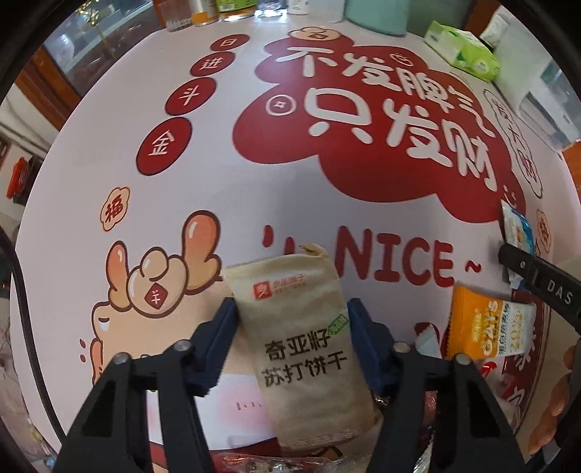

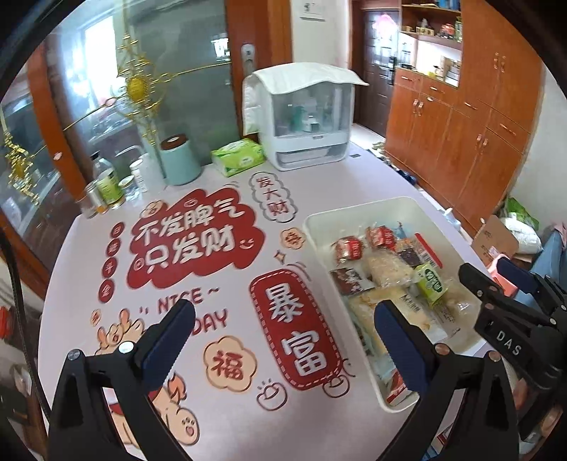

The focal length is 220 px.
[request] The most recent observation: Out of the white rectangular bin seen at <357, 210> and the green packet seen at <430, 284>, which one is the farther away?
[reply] When the white rectangular bin seen at <357, 210> and the green packet seen at <430, 284> are compared by camera distance, the farther is the white rectangular bin.
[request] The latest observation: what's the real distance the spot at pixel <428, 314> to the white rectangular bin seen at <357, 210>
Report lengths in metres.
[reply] The vector from the spot at pixel <428, 314> to the white rectangular bin seen at <357, 210> has a length of 0.209 meters.
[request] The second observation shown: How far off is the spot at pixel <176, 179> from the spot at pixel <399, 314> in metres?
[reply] The distance from the spot at pixel <399, 314> to the spot at pixel <176, 179> is 0.624 meters.
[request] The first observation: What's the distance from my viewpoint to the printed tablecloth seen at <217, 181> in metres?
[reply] The distance between the camera and the printed tablecloth seen at <217, 181> comes out to 0.138 meters.
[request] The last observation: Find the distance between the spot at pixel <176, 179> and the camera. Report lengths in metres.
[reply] The spot at pixel <176, 179> has a depth from the camera of 0.555 meters.
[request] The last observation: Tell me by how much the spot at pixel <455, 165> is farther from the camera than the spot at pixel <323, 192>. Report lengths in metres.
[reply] Along the viewing axis, the spot at pixel <455, 165> lies beyond the spot at pixel <323, 192> by 0.718 meters.
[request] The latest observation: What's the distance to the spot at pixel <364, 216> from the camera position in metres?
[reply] The spot at pixel <364, 216> appears at a camera distance of 0.373 meters.
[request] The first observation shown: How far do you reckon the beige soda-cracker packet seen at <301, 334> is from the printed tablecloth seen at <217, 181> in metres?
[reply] In the real scene, the beige soda-cracker packet seen at <301, 334> and the printed tablecloth seen at <217, 181> are separated by 0.107 meters, point to point.
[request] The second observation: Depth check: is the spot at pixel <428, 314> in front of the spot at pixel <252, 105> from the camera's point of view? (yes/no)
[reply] yes
